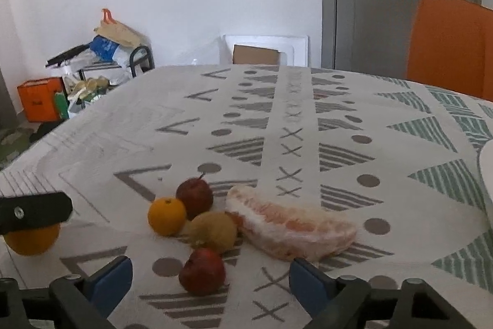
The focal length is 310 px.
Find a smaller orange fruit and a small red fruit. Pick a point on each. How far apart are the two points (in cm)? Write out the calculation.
Smaller orange fruit: pixel (167, 213), depth ≈ 19.3 cm
Small red fruit: pixel (204, 273), depth ≈ 15.5 cm
Gap across the image ≈ 3.6 cm
Depth gap = 19.3 − 15.5 = 3.8 cm
Straight-line distance = √(gap across the image² + depth gap²) = √(3.6² + 3.8²) = 5.2 cm
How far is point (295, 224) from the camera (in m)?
0.17
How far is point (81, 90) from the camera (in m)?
1.66
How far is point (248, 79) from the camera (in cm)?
40.4
